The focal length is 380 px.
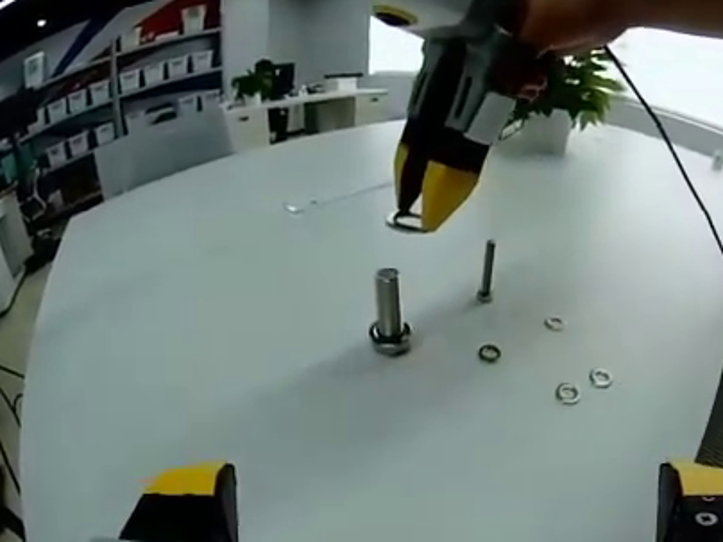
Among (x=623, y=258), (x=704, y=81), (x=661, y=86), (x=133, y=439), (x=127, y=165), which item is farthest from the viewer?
(x=661, y=86)

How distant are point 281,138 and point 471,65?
323.4 cm

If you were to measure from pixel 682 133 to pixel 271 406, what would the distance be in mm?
2788

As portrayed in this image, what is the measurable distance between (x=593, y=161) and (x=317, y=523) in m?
1.029

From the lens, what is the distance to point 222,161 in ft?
3.313

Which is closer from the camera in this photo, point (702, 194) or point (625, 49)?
point (702, 194)

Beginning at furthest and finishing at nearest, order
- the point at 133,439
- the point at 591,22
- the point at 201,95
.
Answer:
the point at 201,95
the point at 133,439
the point at 591,22

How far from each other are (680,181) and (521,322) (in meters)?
0.909

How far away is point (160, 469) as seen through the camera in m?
0.211

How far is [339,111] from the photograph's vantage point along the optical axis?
332.6cm

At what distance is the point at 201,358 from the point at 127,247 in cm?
37.3

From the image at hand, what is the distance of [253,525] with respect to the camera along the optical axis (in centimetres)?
17.8

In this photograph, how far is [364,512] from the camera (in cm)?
18.2

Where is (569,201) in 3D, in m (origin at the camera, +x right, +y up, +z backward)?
(0.352, 0.128, -0.574)

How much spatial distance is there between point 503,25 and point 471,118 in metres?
0.059

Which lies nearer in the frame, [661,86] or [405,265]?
[405,265]

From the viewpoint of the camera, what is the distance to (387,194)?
2.057ft

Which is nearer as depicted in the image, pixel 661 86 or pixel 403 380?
pixel 403 380

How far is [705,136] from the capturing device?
1.573 meters

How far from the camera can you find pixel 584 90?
79.8 centimetres

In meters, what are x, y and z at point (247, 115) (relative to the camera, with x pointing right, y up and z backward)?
(-0.834, 1.088, -2.439)

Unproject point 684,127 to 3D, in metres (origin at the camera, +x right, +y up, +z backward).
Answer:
(2.039, 1.035, -1.691)

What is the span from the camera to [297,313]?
35.3 centimetres
